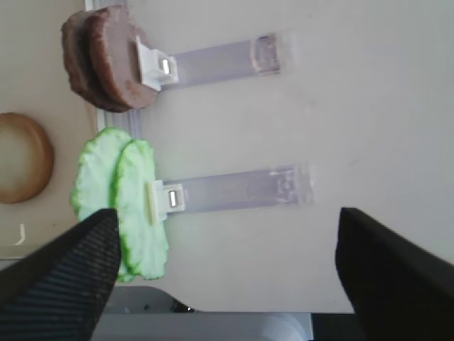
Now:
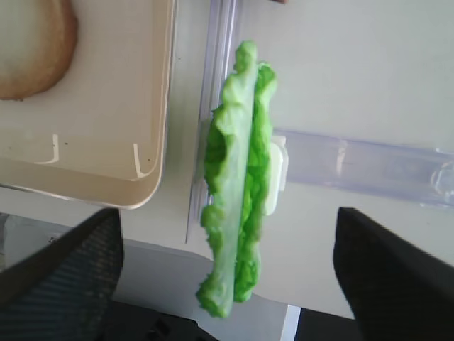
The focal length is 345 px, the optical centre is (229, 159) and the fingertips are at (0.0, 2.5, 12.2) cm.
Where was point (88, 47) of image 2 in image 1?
[60, 162]
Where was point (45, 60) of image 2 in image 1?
[35, 173]
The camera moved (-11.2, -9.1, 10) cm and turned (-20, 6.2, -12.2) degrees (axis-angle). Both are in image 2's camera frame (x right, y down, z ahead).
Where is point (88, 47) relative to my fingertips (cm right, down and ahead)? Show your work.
Same point in image 1: (60, 162)
Lens distortion: small
With the camera's turn undone = (60, 162) rotated by (20, -6.2, 12.2) degrees = (12, -14)
Disparity in x = 12 - 88 = -76 px
Pixels from centre = 12 - 229 = -217 px
Depth = (focal length * move right - pixels from centre * move ahead) / disparity = (345 * (-11.2) - (-217) * 10) / (-76) = (-3864 - (-2170)) / (-76) = -1694 / (-76) = 22.3 cm
Right of the camera = (x - centre x) * depth / focal length = (88 - 229) * 22.3 / 345 = -9.1 cm
Down from the camera = (y - centre y) * depth / focal length = (47 - 159) * 22.3 / 345 = -7.2 cm
Offset = (right, down, depth) - fingertips = (-9.1, -7.2, 22.3) - (0.0, 2.5, 12.2) = (-9.1, -9.7, 10.1) cm
Would closing now pinch that exact spot? no
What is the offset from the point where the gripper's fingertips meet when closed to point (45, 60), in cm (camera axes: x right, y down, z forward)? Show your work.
Same point in image 1: (35, 173)
Lens distortion: small
With the camera's turn undone = (35, 173) rotated by (20, -6.2, 12.2) degrees = (-19, -7)
Disparity in y = -7 - 60 = -67 px
Pixels from centre = -7 - 159 = -166 px
Depth = (focal length * move down - pixels from centre * move ahead) / disparity = (345 * (-9.1) - (-166) * 10) / (-67) = (-3139.5 - (-1660)) / (-67) = -1479.5 / (-67) = 22.1 cm
Right of the camera ≈ -11.6 cm
Down from the camera ≈ -6.2 cm
Offset = (right, down, depth) - fingertips = (-11.6, -6.2, 22.1) - (0.0, 2.5, 12.2) = (-11.6, -8.7, 9.9) cm
Would closing now pinch that exact spot? no
